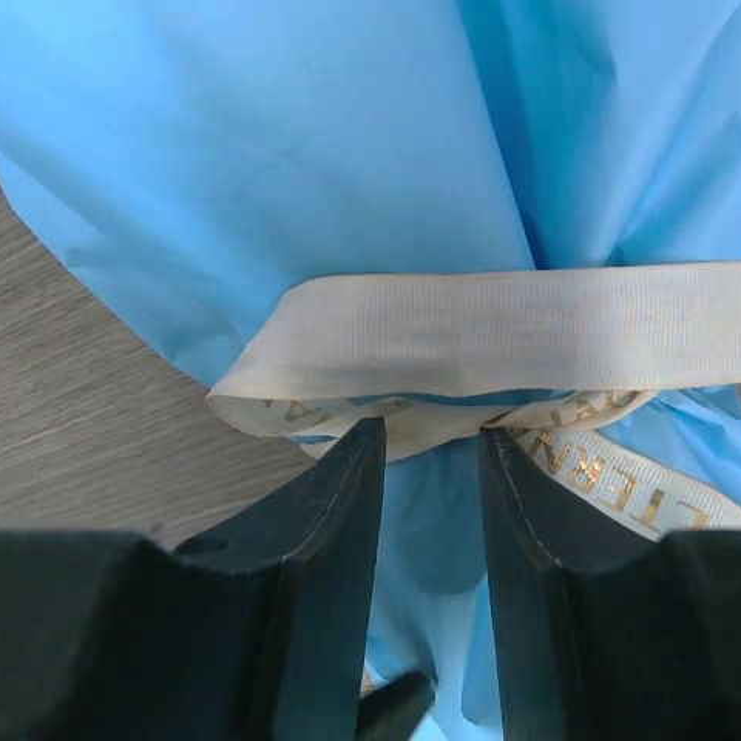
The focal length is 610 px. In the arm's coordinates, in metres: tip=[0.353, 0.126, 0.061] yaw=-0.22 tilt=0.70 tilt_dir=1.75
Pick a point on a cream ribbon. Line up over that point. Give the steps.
Cream ribbon: pixel (348, 348)
Going straight down, the gripper lands at: (429, 442)
Error right in the image ≈ -0.006 m
Error up in the image ≈ 0.029 m
Image right, in the arm's axes = (cos(yaw), sin(yaw)) = (cos(-0.22), sin(-0.22)) = (0.976, -0.218)
Image up, in the arm's axes = (-sin(yaw), cos(yaw)) = (0.218, 0.976)
Move = error right × image right + error up × image up = -0.006 × (0.976, -0.218) + 0.029 × (0.218, 0.976) = (0.000, 0.030) m
New position = tip + move = (0.353, 0.126) + (0.000, 0.030) = (0.353, 0.156) m
Distance to move = √(0.000² + 0.030²) = 0.030 m
Lined up before the move (within 0.02 m)? 0.030 ≥ 0.02, so no
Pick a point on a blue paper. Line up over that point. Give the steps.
Blue paper: pixel (207, 155)
Going straight down, the gripper lands at: (429, 442)
Error right in the image ≈ -0.032 m
Error up in the image ≈ 0.066 m
Image right, in the arm's axes = (cos(yaw), sin(yaw)) = (cos(-0.22), sin(-0.22)) = (0.976, -0.218)
Image up, in the arm's axes = (-sin(yaw), cos(yaw)) = (0.218, 0.976)
Move = error right × image right + error up × image up = -0.032 × (0.976, -0.218) + 0.066 × (0.218, 0.976) = (-0.017, 0.071) m
New position = tip + move = (0.353, 0.126) + (-0.017, 0.071) = (0.336, 0.197) m
Distance to move = √((-0.017)² + 0.071²) = 0.073 m
Lined up before the move (within 0.02 m)? 0.073 ≥ 0.02, so no
